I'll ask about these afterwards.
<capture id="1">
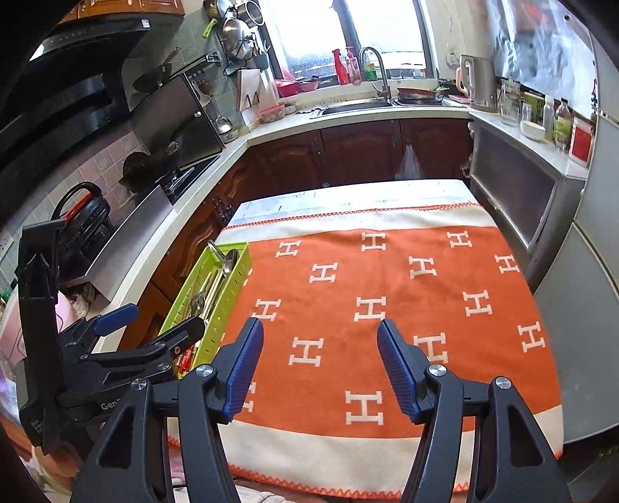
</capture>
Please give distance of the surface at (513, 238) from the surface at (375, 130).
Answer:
about 74.4 centimeters
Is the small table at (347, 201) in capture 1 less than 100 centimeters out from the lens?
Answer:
yes
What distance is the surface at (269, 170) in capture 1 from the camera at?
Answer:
about 111.4 centimeters
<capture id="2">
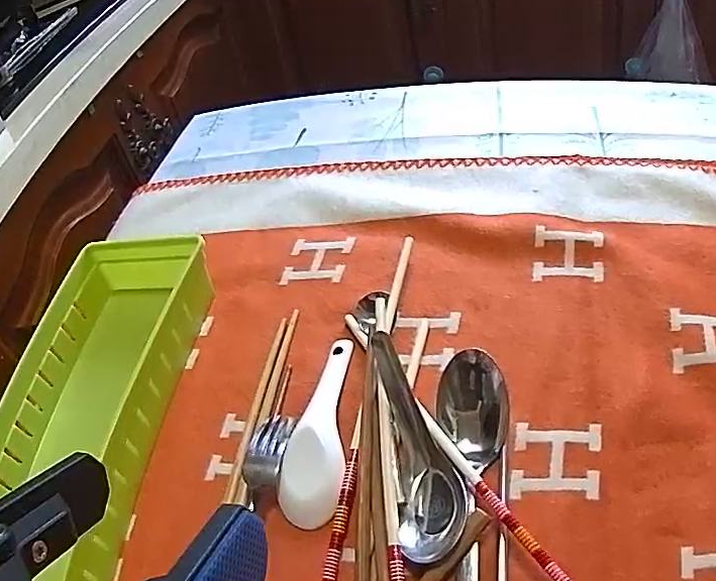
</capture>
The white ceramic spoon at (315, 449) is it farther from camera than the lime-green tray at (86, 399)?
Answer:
no
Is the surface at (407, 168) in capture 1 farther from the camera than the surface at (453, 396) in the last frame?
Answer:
yes
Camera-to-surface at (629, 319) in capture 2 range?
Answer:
about 34.7 centimeters
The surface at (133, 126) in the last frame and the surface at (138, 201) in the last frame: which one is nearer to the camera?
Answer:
the surface at (138, 201) in the last frame
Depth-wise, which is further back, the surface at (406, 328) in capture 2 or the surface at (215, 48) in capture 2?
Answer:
the surface at (215, 48) in capture 2
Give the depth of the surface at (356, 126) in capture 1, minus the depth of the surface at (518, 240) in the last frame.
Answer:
51.8 centimeters
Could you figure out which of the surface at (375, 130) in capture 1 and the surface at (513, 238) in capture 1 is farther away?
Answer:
the surface at (375, 130) in capture 1
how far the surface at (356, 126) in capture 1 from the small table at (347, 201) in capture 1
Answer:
about 58.6 centimeters
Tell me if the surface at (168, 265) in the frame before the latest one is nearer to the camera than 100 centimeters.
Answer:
yes
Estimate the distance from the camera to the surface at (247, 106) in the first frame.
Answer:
about 104.2 centimeters
